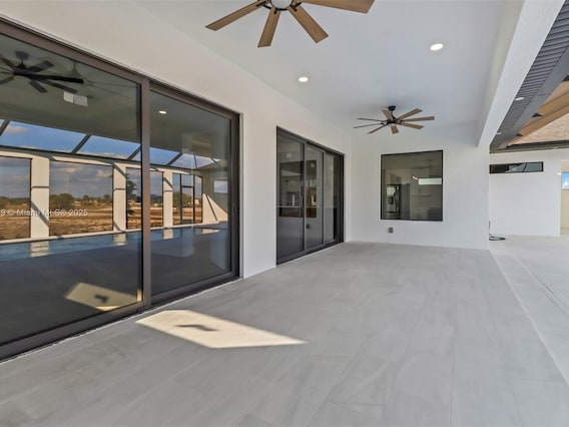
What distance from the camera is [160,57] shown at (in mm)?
3009

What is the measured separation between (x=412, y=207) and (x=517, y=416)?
670 centimetres

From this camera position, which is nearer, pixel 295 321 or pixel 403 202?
pixel 295 321

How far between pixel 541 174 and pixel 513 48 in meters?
9.43

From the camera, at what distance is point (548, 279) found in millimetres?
4380

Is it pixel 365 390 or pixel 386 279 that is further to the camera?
pixel 386 279

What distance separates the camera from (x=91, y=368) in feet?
6.29

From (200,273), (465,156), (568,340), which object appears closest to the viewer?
(568,340)

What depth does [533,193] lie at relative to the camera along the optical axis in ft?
32.2

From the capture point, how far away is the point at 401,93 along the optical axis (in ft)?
16.6

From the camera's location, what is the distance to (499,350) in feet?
7.33

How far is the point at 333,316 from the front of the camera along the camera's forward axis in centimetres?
286

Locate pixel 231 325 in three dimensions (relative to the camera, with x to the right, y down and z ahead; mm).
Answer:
(-471, 995, 2628)

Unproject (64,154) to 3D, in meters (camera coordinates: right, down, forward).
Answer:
(-1.82, -0.49, 2.42)

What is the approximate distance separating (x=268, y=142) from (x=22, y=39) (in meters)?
3.10

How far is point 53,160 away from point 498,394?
3.46 meters

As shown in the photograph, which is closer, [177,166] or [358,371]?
[358,371]

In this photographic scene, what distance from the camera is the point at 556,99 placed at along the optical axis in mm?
5660

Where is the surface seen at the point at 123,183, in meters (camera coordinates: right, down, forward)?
(-1.55, -0.28, 2.82)

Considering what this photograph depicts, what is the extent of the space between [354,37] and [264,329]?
325cm

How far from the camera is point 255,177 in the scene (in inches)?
175

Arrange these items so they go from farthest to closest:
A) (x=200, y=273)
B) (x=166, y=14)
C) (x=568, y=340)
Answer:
(x=200, y=273)
(x=166, y=14)
(x=568, y=340)

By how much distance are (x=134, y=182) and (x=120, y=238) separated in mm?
551
